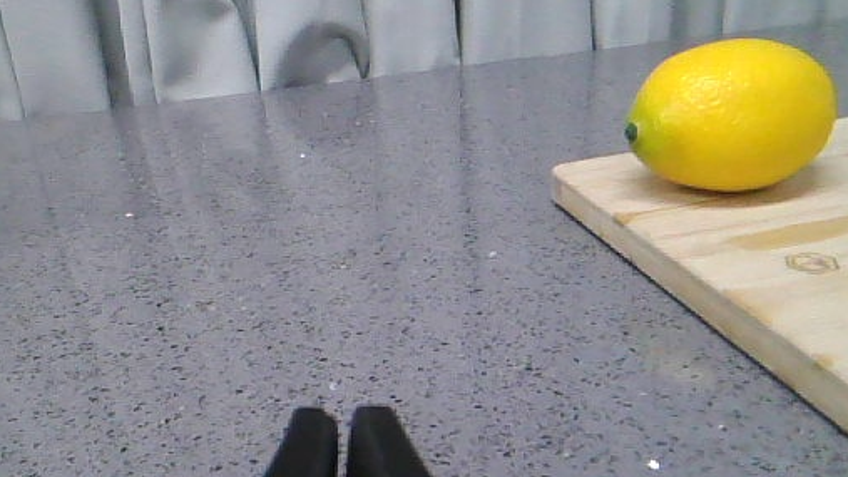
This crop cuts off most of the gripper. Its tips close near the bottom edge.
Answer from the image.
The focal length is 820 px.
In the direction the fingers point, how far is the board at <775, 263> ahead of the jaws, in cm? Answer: approx. 16.8 centimeters
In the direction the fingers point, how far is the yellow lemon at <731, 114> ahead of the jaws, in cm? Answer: approx. 21.7 centimeters
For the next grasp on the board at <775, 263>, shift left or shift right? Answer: right
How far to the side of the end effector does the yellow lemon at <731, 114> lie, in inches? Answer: right 6.0 inches
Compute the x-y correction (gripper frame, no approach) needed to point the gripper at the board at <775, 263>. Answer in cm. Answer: right 15.3 centimeters, down 4.0 centimeters
